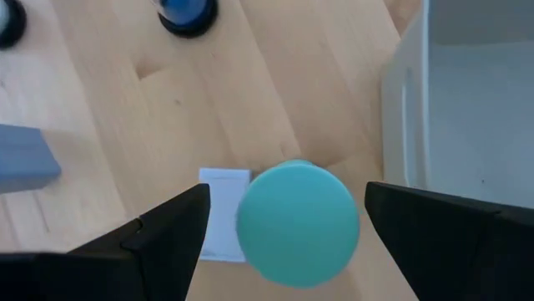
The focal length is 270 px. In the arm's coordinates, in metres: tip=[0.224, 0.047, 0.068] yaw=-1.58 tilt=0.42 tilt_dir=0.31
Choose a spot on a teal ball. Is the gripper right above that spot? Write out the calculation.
Teal ball: at (297, 227)
Where the gripper would land: (297, 181)
Error right in the picture ≈ 0.003 m
Error up in the picture ≈ -0.009 m
Picture right, in the arm's axes = (cos(yaw), sin(yaw)) = (cos(-1.58), sin(-1.58)) = (-0.009, -1.000)
Picture up, in the arm's axes = (-sin(yaw), cos(yaw)) = (1.000, -0.009)
Move = error right * picture right + error up * picture up = 0.003 * (-0.009, -1.000) + (-0.009) * (1.000, -0.009) = (-0.009, -0.003) m
New position = tip + move = (0.224, 0.047) + (-0.009, -0.003) = (0.215, 0.044) m
Length of the move = sqrt((-0.009)^2 + (-0.003)^2) = 0.009 m
Lined up (within 0.02 m)? 0.009 < 0.02, so yes
